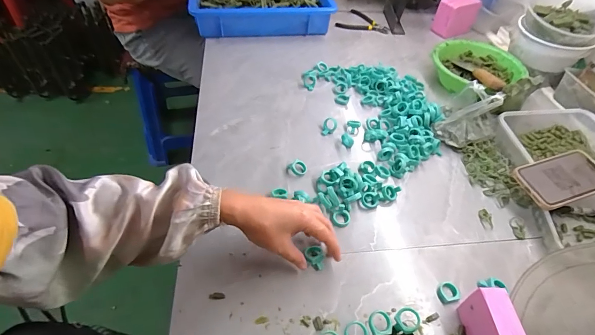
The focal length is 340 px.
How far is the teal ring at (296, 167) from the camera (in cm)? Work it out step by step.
Opposite edges: (286, 167), (306, 167)
Real size ≈ 3.6 cm
Size in pixels = 306 - 286 = 20 px
Depth = focal length × real size / size in pixels = 340 × 3.6 / 20 = 61.2 cm
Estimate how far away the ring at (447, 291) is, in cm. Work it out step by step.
Opposite edges: (436, 293), (460, 293)
Real size ≈ 3.2 cm
Size in pixels = 460 - 436 = 24 px
Depth = focal length × real size / size in pixels = 340 × 3.2 / 24 = 45.3 cm
